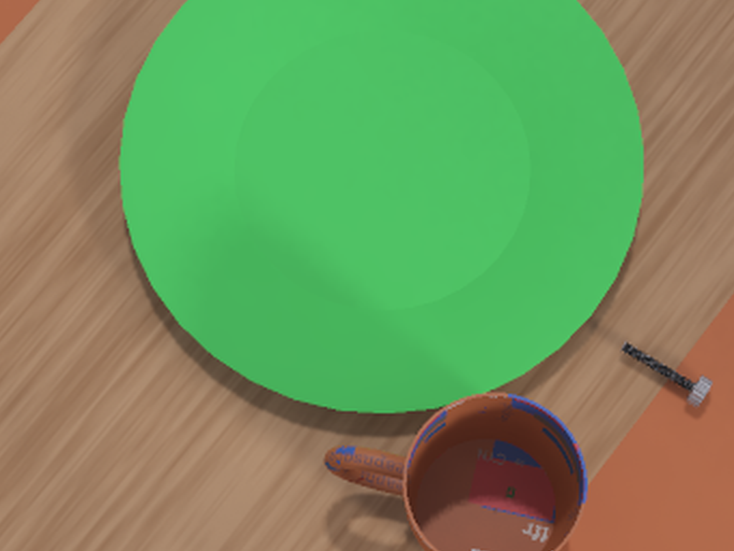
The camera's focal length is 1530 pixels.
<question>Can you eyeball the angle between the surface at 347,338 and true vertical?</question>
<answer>Approximately 74 degrees.</answer>
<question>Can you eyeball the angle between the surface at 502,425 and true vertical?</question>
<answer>Approximately 6 degrees.</answer>
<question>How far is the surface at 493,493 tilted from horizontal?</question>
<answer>Approximately 0 degrees.</answer>
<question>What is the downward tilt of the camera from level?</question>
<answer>Approximately 73 degrees.</answer>
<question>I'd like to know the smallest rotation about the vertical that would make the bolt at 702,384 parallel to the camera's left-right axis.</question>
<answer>Approximately 33 degrees.</answer>
